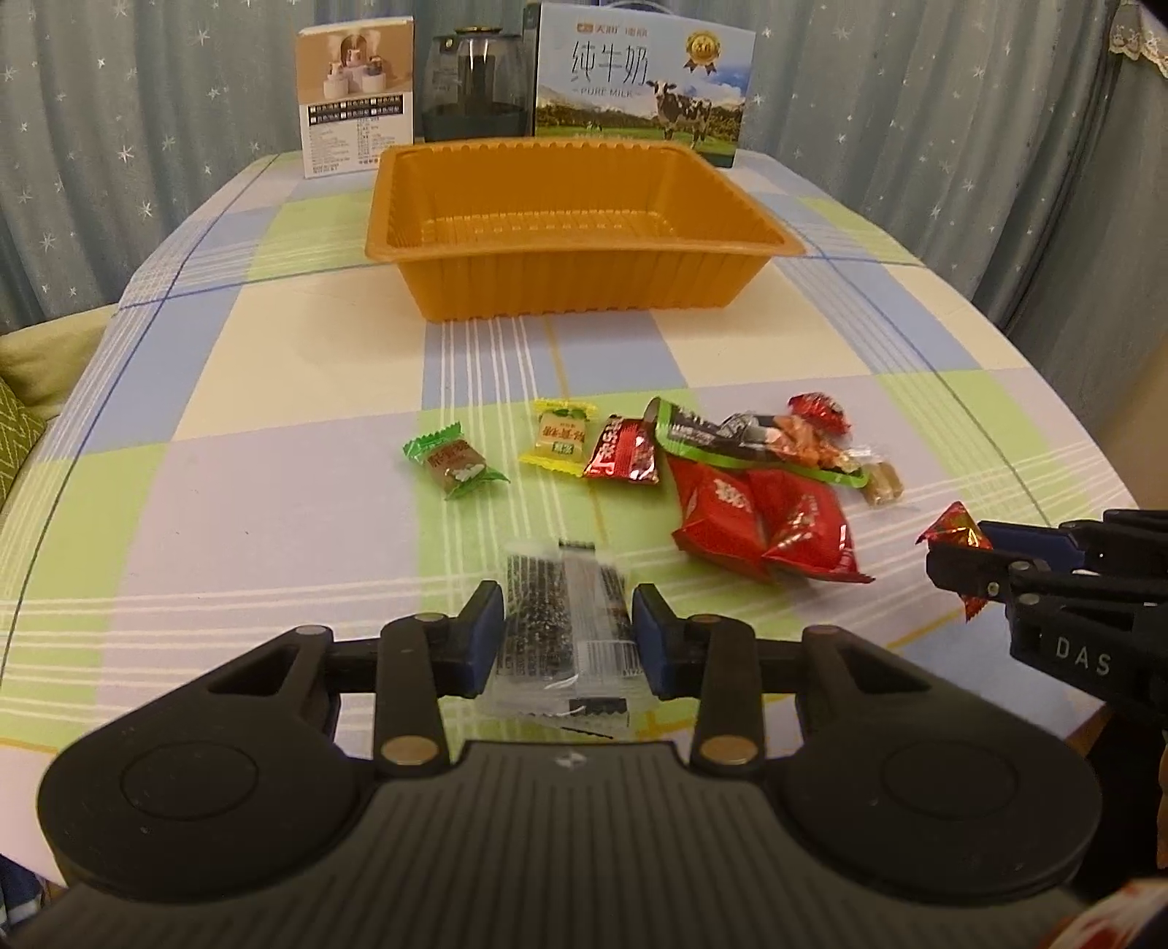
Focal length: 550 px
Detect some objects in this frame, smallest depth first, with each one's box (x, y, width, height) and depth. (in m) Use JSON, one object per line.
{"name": "red snack packet", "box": [916, 502, 76, 119], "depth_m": 0.180}
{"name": "red snack packet", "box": [746, 469, 127, 114], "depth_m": 0.199}
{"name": "red snack packet", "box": [666, 455, 104, 127], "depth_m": 0.201}
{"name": "green snack packet", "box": [645, 397, 223, 91], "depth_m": 0.232}
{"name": "green snack packet", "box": [403, 422, 105, 77], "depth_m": 0.233}
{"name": "red snack packet", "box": [583, 415, 76, 69], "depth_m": 0.248}
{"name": "yellow snack packet", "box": [519, 399, 79, 78], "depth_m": 0.250}
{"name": "red snack packet", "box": [788, 392, 62, 46], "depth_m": 0.280}
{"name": "orange plastic basket", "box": [366, 138, 437, 183], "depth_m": 0.422}
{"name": "white brown box", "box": [296, 17, 118, 161], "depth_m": 0.462}
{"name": "black transparent container", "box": [420, 26, 108, 115], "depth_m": 0.506}

